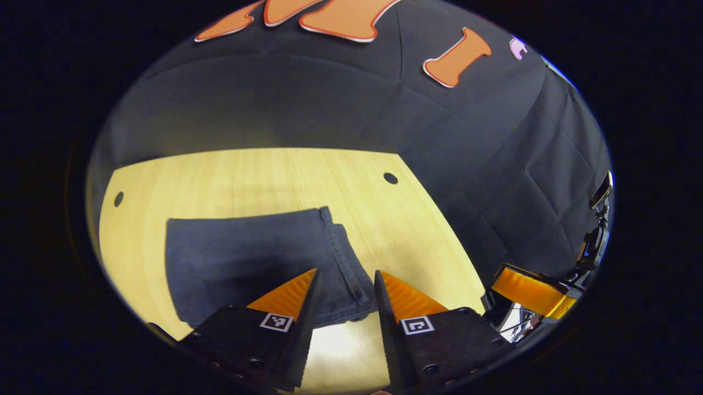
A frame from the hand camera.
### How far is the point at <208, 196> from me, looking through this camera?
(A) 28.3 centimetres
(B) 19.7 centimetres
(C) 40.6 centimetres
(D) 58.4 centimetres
(A) 28.3 centimetres

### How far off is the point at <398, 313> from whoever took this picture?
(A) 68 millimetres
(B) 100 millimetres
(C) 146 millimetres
(A) 68 millimetres

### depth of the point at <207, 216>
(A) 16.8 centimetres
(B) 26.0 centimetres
(B) 26.0 centimetres

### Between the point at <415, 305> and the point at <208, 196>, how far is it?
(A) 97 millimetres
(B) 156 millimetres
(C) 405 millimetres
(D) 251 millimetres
(C) 405 millimetres

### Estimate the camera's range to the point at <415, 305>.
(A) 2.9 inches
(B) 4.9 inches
(A) 2.9 inches

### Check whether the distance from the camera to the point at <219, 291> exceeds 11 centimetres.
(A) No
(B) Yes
(B) Yes

